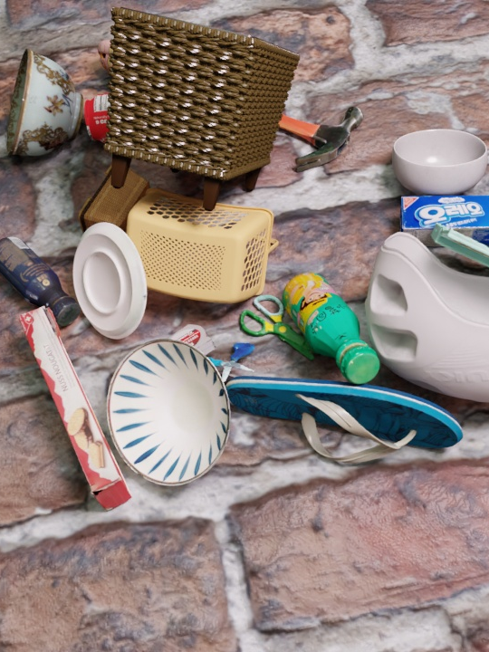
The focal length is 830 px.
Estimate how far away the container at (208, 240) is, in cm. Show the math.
Endpoints: (125, 231), (268, 258)
Real span ≈ 19.8 cm
Span in pixels = √((268 - 125)² + (258 - 231)²) = 146 px
Depth = focal length · real span / span in pixels = 830 · 19.8 / 146 = 112.6 cm
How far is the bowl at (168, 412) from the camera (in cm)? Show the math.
Endpoints: (168, 339), (168, 486)
Real span ≈ 18.1 cm
Span in pixels = 486 - 339 = 147 px
Depth = focal length · real span / span in pixels = 830 · 18.1 / 147 = 102.2 cm
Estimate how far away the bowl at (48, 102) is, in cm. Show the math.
Endpoints: (29, 49), (29, 156)
Real span ≈ 16.4 cm
Span in pixels = 156 - 49 = 107 px
Depth = focal length · real span / span in pixels = 830 · 16.4 / 107 = 127.2 cm
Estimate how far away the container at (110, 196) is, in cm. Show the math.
Endpoints: (82, 230), (147, 181)
Real span ≈ 11.9 cm
Span in pixels = √((147 - 82)² + (230 - 181)²) = 81 px
Depth = focal length · real span / span in pixels = 830 · 11.9 / 81 = 121.9 cm
